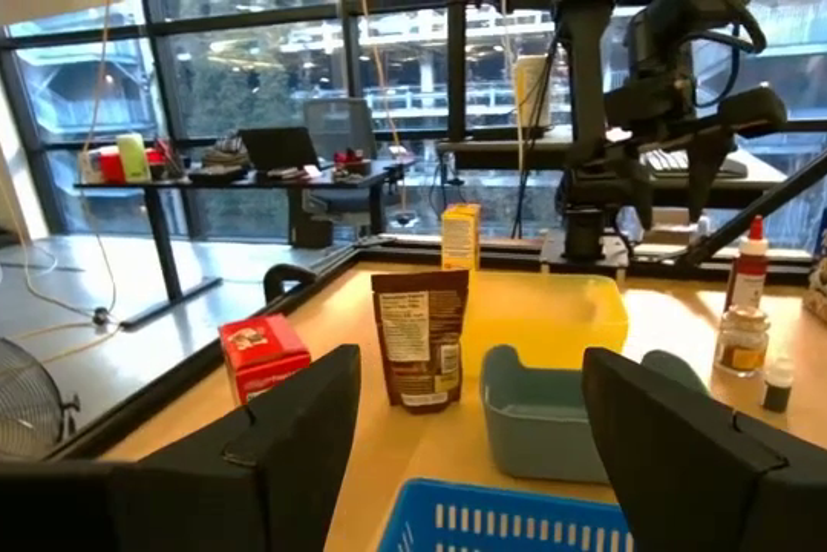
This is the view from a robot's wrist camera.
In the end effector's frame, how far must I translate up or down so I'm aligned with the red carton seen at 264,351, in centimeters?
Move 8.0 cm down.

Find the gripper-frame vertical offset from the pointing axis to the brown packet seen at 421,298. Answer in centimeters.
Go 9.5 cm down.

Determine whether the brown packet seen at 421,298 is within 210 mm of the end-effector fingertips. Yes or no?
No

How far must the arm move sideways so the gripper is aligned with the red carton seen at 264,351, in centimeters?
10.2 cm to the left, roughly.

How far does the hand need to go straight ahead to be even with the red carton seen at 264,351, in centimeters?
15.6 cm.

